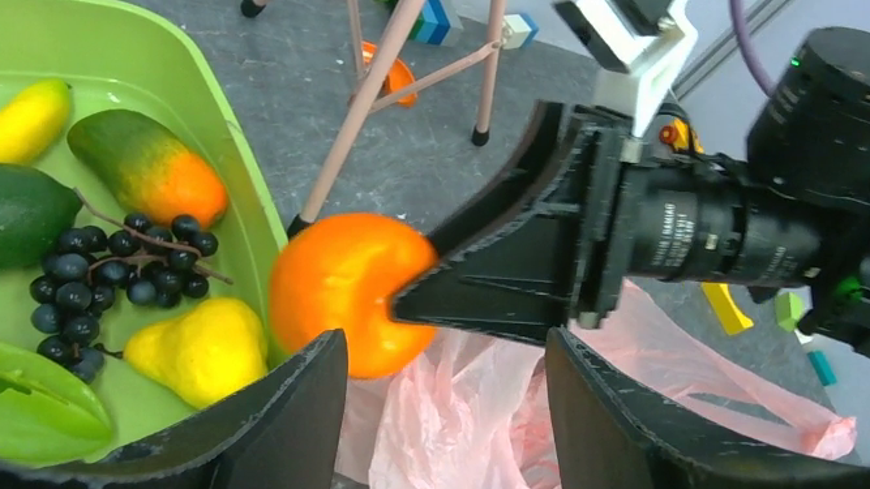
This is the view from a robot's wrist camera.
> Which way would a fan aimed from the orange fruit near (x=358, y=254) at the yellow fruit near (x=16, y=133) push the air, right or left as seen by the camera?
left
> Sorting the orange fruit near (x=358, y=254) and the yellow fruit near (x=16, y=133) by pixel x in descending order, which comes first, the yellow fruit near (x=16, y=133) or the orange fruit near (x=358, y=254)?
the orange fruit
